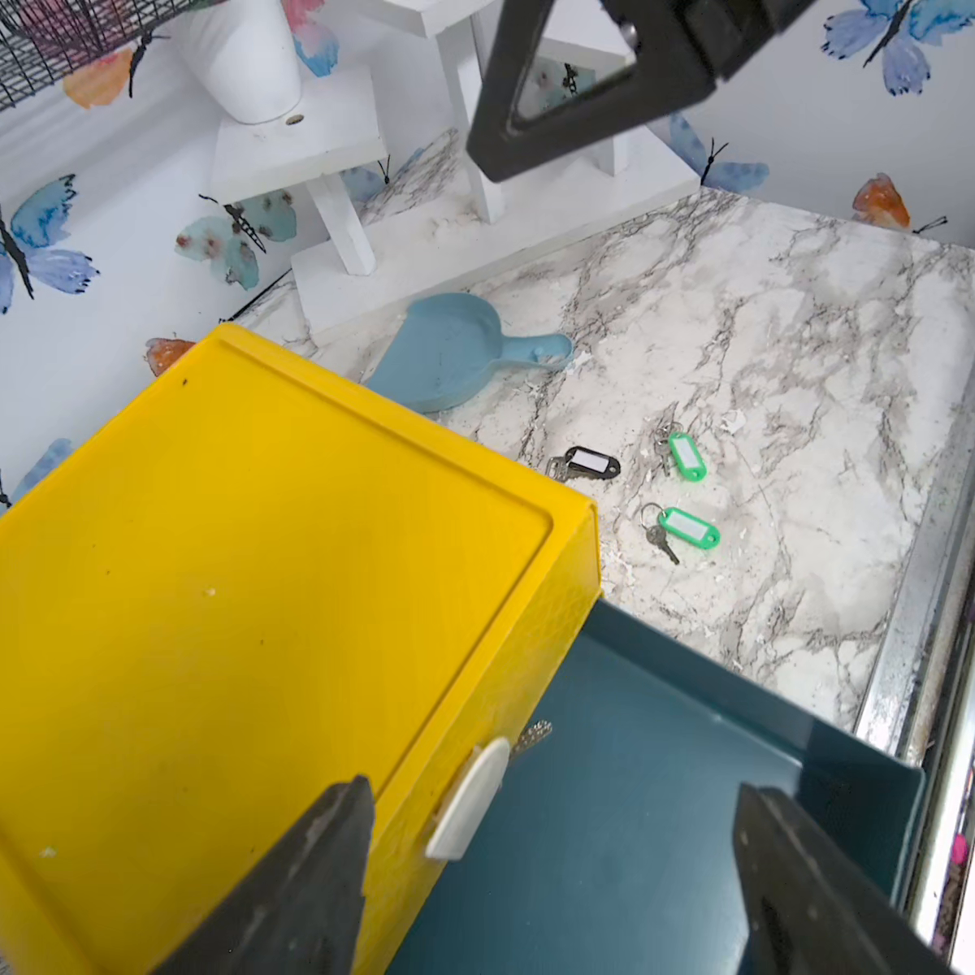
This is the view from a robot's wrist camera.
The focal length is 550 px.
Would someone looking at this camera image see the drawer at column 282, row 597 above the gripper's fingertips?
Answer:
Yes
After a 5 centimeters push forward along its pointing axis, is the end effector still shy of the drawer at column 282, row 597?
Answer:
Yes
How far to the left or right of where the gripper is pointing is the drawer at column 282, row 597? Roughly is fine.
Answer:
Left: 9 centimeters
